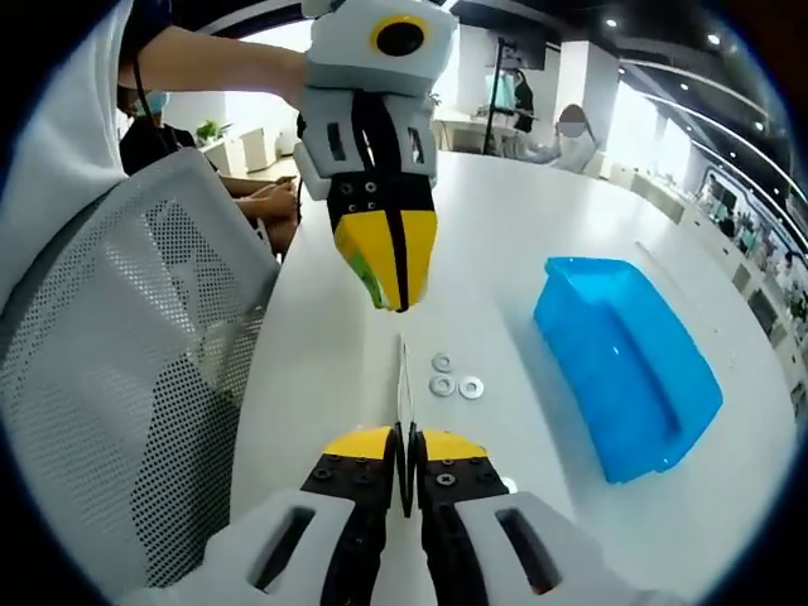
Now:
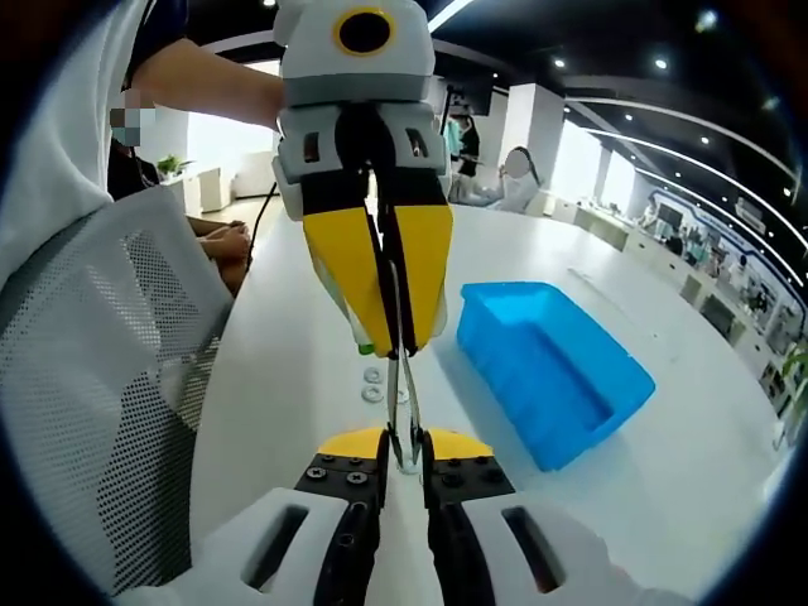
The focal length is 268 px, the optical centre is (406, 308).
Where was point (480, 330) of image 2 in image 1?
[561, 312]
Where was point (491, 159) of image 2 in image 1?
[546, 115]
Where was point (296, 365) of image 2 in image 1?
[351, 346]
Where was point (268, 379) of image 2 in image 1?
[319, 363]
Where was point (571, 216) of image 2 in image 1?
[628, 181]
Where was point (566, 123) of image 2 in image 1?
[621, 84]
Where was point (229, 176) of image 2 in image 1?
[273, 134]
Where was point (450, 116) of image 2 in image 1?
[502, 69]
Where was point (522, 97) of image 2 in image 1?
[575, 54]
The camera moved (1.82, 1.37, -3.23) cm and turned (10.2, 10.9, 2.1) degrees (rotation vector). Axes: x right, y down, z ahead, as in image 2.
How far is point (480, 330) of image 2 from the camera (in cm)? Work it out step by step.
Match in image 1: (561, 312)
Lens distortion: too large to triangulate
Estimated depth ≈ 20.9 cm
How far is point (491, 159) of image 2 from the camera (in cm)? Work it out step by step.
Match in image 1: (546, 115)
Lens distortion: too large to triangulate
Estimated depth ≈ 386.8 cm
